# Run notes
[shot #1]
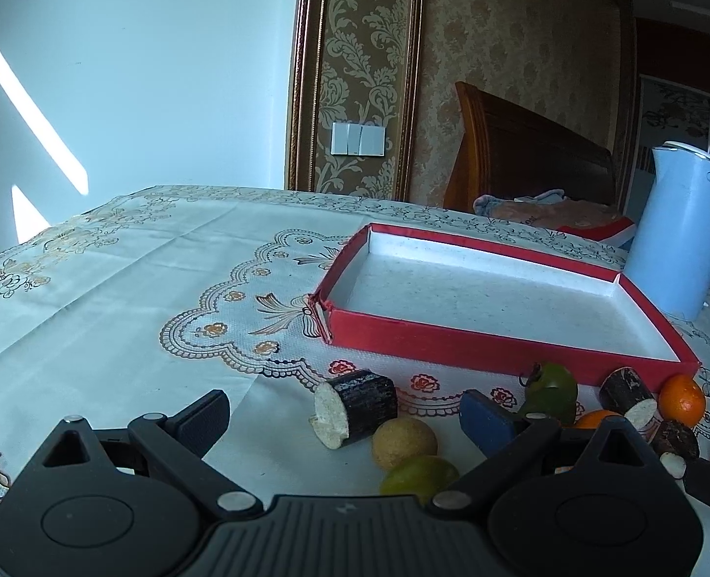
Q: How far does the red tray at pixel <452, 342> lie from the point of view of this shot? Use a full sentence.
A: The red tray at pixel <452, 342> appears at a camera distance of 8.7 inches.
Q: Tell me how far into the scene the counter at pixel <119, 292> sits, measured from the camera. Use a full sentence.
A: The counter at pixel <119, 292> lies at roughly 11.1 inches from the camera.
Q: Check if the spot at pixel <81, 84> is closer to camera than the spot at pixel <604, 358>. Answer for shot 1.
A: No
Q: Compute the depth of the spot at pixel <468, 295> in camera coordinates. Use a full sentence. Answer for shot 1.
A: Along the camera's viewing axis, the spot at pixel <468, 295> is 13.3 inches out.
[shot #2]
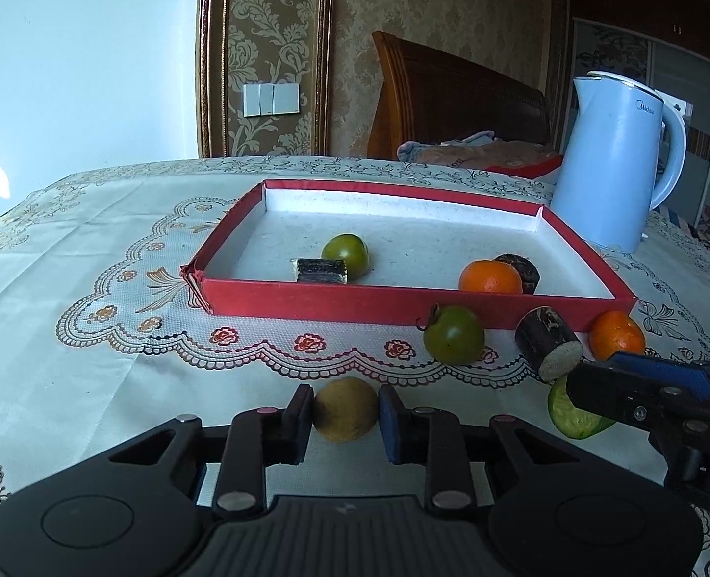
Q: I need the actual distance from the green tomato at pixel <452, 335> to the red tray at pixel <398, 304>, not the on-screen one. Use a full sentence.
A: The vector from the green tomato at pixel <452, 335> to the red tray at pixel <398, 304> has a length of 1.6 inches.
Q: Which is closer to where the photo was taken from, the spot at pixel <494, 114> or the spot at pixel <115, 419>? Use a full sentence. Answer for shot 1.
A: Of the spot at pixel <494, 114> and the spot at pixel <115, 419>, the camera is closer to the spot at pixel <115, 419>.
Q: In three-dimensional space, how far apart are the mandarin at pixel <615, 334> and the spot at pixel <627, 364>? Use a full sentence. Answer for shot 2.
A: Measured point to point, the mandarin at pixel <615, 334> and the spot at pixel <627, 364> are 3.6 inches apart.
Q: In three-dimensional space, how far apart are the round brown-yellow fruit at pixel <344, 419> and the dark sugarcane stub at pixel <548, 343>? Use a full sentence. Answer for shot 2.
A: The distance from the round brown-yellow fruit at pixel <344, 419> to the dark sugarcane stub at pixel <548, 343> is 5.0 inches.
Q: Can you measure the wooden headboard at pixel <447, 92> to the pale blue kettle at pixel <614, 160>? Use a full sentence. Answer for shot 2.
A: The distance separating the wooden headboard at pixel <447, 92> and the pale blue kettle at pixel <614, 160> is roughly 45.0 inches.
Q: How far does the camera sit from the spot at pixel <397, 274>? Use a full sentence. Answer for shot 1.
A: The spot at pixel <397, 274> appears at a camera distance of 14.4 inches.
